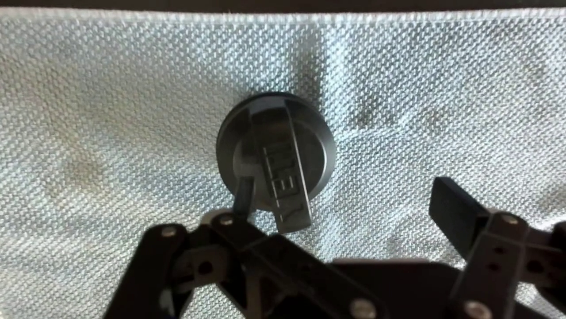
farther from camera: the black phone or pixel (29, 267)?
not in view
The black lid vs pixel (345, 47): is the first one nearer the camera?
yes
